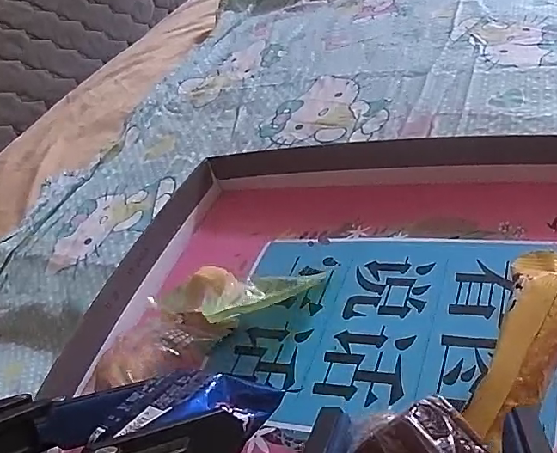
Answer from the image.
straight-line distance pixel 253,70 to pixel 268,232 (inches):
10.7
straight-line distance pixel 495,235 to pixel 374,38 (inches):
12.3
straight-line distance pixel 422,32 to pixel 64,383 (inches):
16.5
